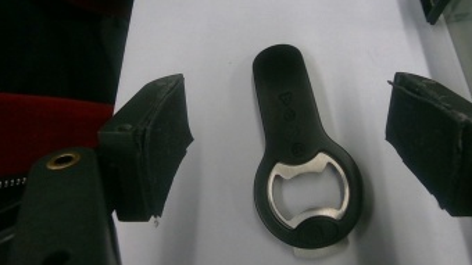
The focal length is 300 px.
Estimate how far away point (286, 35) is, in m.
0.167
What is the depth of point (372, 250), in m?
0.117
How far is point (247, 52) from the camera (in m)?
0.167
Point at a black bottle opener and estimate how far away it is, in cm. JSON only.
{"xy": [301, 150], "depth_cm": 13.0}
